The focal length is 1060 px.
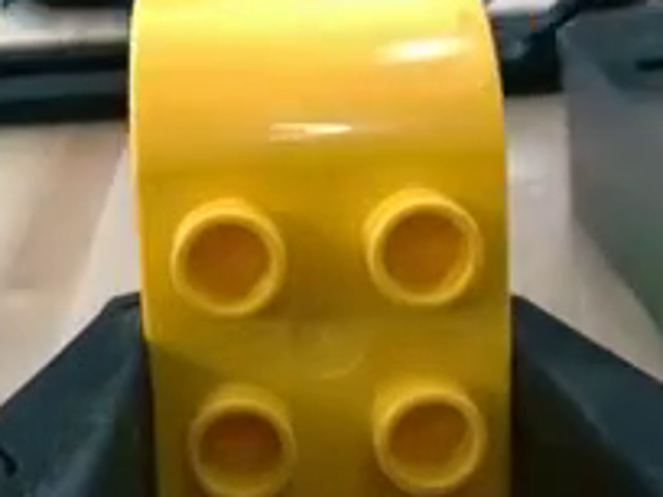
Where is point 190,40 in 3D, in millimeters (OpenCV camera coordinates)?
(-12, -18, 90)

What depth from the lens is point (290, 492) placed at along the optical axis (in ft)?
0.30

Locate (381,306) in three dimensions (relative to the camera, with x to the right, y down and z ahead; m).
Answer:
(0.004, 0.005, 0.090)

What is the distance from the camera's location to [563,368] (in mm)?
90

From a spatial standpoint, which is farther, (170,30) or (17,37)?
(17,37)

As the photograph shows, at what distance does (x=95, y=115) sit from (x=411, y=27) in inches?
19.63

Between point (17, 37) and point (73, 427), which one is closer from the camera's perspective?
point (73, 427)

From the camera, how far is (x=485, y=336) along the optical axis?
0.09 meters

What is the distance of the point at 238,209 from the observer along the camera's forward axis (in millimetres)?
86

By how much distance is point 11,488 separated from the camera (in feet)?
0.22

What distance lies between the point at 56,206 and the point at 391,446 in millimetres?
433

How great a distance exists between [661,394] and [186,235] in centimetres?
3.9

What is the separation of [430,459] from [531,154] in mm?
439

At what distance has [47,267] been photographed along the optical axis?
18.07 inches

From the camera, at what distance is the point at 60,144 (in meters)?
0.55

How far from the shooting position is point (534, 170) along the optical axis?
0.51 metres

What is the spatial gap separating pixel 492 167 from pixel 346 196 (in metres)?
0.01

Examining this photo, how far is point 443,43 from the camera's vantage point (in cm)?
9.1

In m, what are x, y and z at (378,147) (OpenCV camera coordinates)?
(0.004, -0.009, 0.088)

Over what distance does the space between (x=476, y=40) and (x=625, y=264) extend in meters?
0.35
